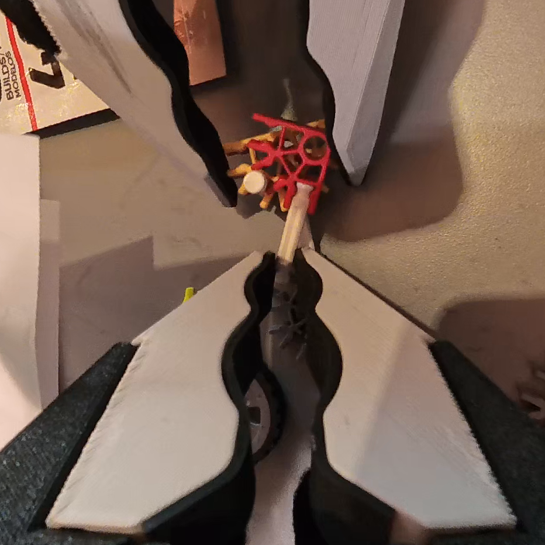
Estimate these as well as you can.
In this picture, how far from the camera is the spot at (395, 104)? Tell me briefly. The depth of the spot at (395, 104) is 15.0 centimetres.
In this picture, how far from the camera is the spot at (438, 525)? Tell me briefly. The depth of the spot at (438, 525) is 6.0 centimetres.
In this picture, how far from the camera is the spot at (4, 130)? Tell me briefly. The depth of the spot at (4, 130) is 20.0 centimetres.
In this picture, how far from the camera is the spot at (137, 384)? Tell me briefly. The depth of the spot at (137, 384) is 8.5 centimetres.
In this picture, how far from the camera is the spot at (431, 168)? Tell me briefly. The depth of the spot at (431, 168) is 14.7 centimetres.
In this picture, how far from the camera is the spot at (279, 297)? Tell me briefly. The depth of the spot at (279, 297) is 16.3 centimetres.
